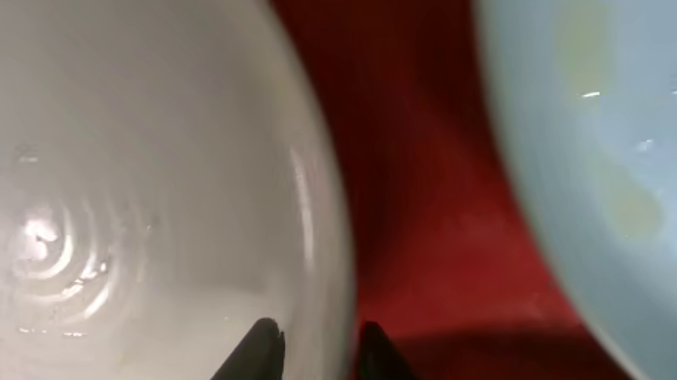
Estimate how far from the lens the point at <569, 291> is. In inches, please. Estimated at 3.8 in.
From where this photo was taken, how far away is the white plate at <70, 171>, in inches? The white plate at <70, 171> sits about 4.5 in away.
Find a pale blue plate and give the pixel. <642, 127>
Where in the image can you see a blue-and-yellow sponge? I can't see the blue-and-yellow sponge here.
